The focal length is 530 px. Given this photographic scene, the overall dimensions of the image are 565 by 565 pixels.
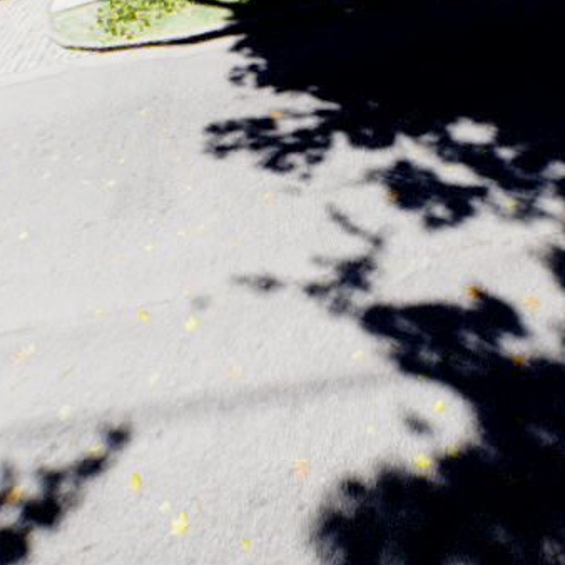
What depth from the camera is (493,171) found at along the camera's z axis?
4439 mm

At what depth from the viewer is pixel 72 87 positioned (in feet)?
24.2

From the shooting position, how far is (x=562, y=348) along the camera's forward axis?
3474mm

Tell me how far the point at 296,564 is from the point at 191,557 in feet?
2.14

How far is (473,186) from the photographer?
4413 mm

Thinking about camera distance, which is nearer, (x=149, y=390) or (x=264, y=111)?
(x=149, y=390)

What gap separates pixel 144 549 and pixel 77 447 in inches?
36.9

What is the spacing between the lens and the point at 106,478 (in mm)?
4021

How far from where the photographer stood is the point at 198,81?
21.9ft

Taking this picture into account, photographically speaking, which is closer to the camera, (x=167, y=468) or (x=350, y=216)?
(x=167, y=468)

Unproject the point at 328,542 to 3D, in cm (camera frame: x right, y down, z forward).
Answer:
(29, 144, 334)

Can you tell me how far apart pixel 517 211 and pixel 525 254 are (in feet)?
1.44

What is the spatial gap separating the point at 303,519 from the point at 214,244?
7.86 feet

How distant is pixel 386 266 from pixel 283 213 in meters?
1.18

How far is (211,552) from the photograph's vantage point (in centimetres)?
354

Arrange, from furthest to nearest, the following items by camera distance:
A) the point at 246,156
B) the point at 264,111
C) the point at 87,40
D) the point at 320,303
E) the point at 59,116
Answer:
the point at 87,40
the point at 59,116
the point at 264,111
the point at 246,156
the point at 320,303

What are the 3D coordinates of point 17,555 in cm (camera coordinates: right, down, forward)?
(-164, 167, 393)

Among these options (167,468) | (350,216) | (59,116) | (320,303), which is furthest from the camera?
(59,116)

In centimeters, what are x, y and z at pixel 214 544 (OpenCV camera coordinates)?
(-38, 151, 355)

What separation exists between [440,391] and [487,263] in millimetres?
1072

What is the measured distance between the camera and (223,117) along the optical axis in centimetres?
604

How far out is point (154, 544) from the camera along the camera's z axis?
12.1ft

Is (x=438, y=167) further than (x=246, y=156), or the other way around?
(x=246, y=156)
